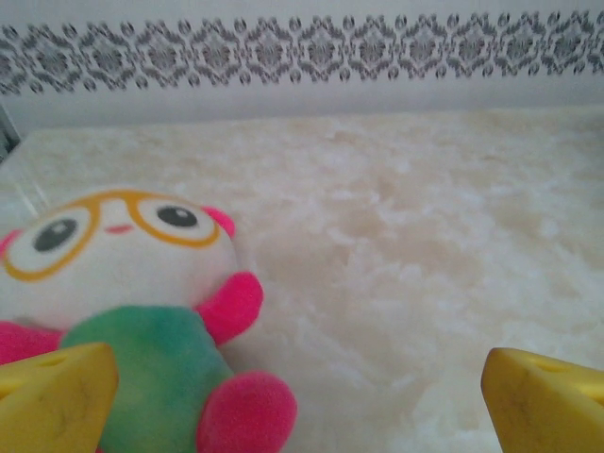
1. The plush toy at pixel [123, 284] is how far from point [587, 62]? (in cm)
roughly 58.0 centimeters
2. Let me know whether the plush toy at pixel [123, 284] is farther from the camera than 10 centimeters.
Yes
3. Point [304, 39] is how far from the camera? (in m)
Somewhere near 0.416 meters.
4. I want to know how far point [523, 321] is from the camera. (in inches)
Somewhere near 9.5 inches.
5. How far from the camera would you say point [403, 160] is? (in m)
Somewhere near 0.381 meters.
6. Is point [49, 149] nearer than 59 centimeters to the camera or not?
Yes
